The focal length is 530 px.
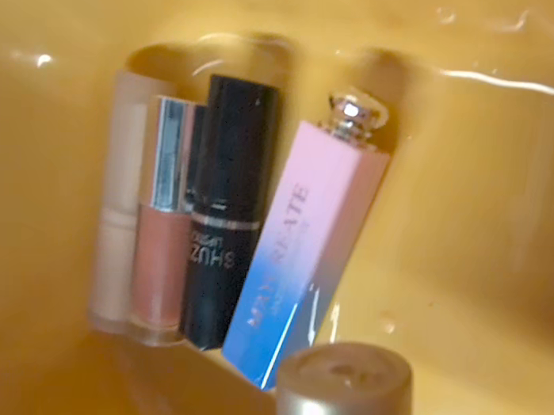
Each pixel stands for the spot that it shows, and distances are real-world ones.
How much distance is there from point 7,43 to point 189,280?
82 millimetres

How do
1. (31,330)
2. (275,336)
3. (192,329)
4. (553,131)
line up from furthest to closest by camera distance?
(31,330)
(192,329)
(275,336)
(553,131)

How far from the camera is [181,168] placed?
0.167 m

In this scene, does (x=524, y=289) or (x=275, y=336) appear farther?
(x=275, y=336)

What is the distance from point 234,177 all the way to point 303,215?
0.091 ft

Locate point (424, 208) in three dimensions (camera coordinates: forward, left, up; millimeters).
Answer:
(139, -40, 0)

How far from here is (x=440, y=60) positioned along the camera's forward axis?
133 mm

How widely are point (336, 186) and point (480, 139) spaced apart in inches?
1.48

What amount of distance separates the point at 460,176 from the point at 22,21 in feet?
0.428

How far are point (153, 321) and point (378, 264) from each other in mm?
78

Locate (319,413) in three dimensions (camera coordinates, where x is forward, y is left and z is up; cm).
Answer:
(7.1, -0.6, -2.6)

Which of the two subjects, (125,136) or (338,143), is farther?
(125,136)

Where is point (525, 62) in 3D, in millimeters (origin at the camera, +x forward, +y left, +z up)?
(118, -57, 31)

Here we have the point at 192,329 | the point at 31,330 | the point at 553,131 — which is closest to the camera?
the point at 553,131

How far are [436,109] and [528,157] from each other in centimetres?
2.6

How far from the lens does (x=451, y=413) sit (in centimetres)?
13.7

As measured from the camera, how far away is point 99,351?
20.7cm

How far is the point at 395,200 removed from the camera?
0.144 meters

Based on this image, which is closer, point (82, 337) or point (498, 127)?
point (498, 127)

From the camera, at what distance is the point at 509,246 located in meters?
0.126

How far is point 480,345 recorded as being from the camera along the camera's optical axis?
132 millimetres

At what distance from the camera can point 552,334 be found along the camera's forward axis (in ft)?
0.396

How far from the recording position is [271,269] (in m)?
0.146
